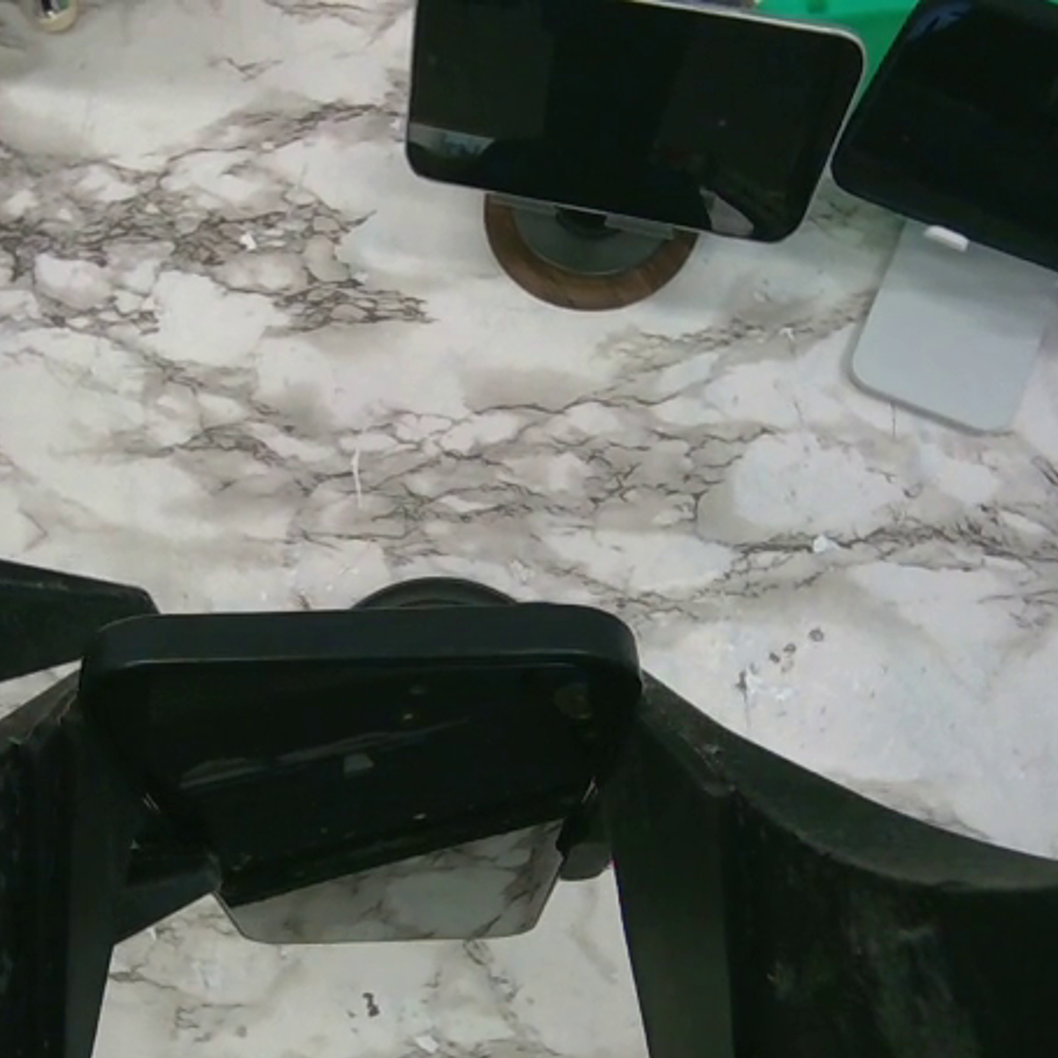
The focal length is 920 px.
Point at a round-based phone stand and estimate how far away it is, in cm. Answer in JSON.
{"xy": [568, 256], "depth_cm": 38.9}
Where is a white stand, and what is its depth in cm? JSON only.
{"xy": [949, 338], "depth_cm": 37.1}
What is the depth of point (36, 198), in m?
0.42
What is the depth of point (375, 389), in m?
0.40
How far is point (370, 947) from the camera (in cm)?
36.3
